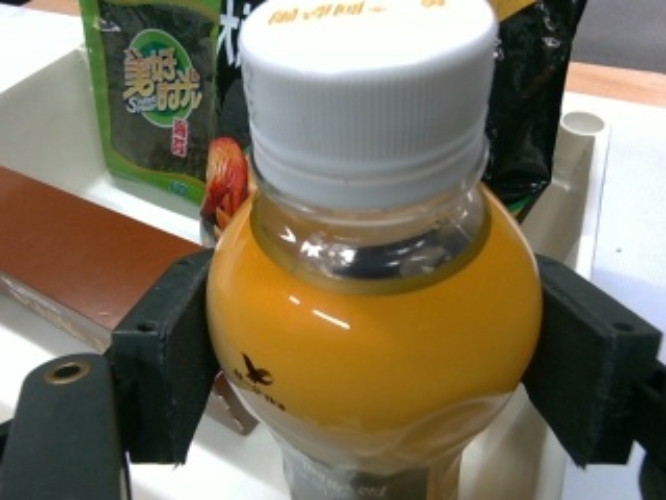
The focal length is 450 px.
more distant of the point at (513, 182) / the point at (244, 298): the point at (513, 182)
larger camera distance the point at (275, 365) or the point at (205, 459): the point at (205, 459)
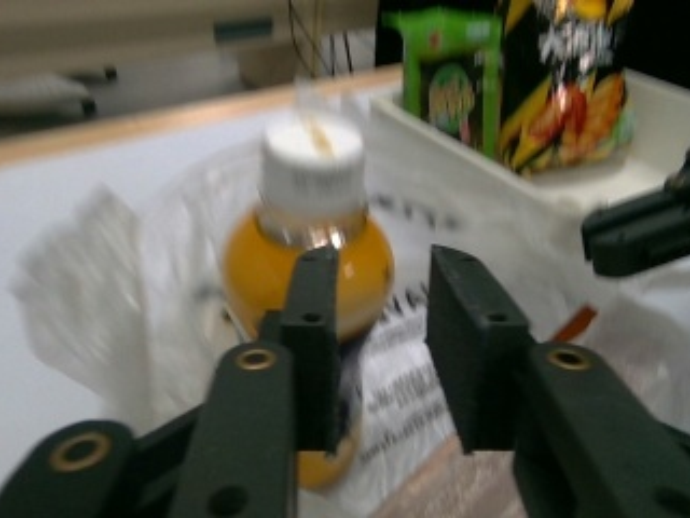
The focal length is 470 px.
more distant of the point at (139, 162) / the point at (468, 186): the point at (139, 162)
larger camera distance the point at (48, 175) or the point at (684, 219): the point at (48, 175)
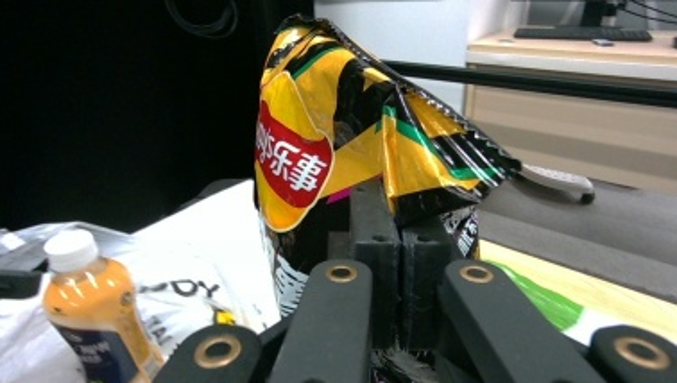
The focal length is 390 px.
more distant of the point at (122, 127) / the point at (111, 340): the point at (122, 127)
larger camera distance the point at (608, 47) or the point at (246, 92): the point at (246, 92)
